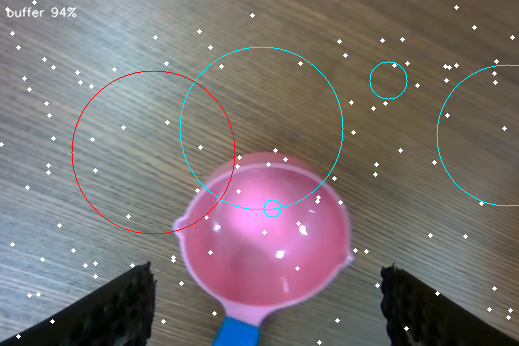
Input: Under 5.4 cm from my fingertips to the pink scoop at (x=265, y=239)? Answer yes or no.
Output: no
